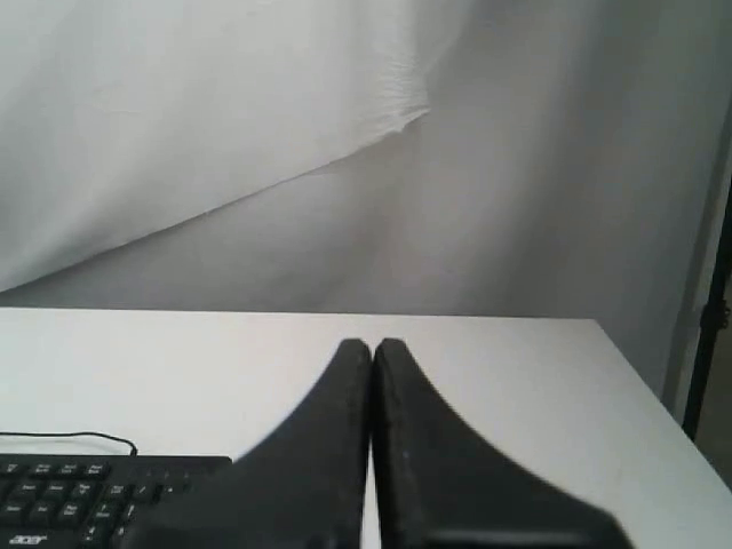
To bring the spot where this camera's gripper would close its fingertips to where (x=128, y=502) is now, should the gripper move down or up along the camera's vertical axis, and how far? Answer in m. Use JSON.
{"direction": "down", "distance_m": 0.129}

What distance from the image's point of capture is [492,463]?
7.0cm

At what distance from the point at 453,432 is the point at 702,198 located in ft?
2.931

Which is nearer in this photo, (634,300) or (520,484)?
(520,484)

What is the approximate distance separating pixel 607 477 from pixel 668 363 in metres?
0.575

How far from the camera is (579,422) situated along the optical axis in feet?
1.629

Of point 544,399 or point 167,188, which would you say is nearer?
point 544,399

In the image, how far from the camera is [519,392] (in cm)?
53.6

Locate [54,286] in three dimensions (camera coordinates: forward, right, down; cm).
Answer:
(89.8, -49.0, 5.4)

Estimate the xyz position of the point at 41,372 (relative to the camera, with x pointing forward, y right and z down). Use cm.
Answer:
(55.6, -31.5, 11.7)

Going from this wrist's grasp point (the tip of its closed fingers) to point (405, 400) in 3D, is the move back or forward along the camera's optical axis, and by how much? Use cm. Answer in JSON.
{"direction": "back", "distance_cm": 3.2}

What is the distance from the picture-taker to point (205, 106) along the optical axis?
2.673 ft

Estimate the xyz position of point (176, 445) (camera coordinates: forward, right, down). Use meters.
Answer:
(0.459, -0.152, 0.156)

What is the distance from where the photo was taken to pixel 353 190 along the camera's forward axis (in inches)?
33.42

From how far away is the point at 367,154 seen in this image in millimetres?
831

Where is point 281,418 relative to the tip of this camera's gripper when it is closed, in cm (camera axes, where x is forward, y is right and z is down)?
(37.4, -7.4, 11.1)

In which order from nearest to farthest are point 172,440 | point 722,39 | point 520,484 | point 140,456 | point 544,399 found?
point 520,484 → point 140,456 → point 172,440 → point 544,399 → point 722,39

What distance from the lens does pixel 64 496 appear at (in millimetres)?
372

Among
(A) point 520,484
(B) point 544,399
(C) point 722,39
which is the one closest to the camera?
(A) point 520,484

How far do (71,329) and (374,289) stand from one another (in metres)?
0.431

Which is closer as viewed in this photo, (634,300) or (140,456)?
(140,456)

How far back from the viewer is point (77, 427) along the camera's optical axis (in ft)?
1.570

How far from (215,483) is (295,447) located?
1.2 centimetres

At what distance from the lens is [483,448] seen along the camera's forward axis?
75 mm

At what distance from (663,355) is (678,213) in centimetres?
23.2

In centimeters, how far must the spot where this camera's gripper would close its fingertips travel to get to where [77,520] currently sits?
32.3

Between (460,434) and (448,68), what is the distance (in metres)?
0.770
